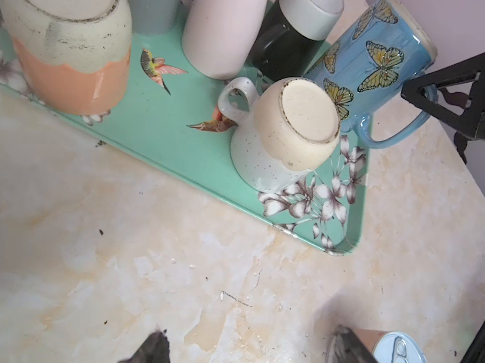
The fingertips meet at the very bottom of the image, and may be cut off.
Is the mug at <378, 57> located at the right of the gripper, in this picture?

yes

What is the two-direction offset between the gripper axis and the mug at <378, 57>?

right by 13.3 cm and up by 6.2 cm

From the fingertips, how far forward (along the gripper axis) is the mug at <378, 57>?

25.0 cm

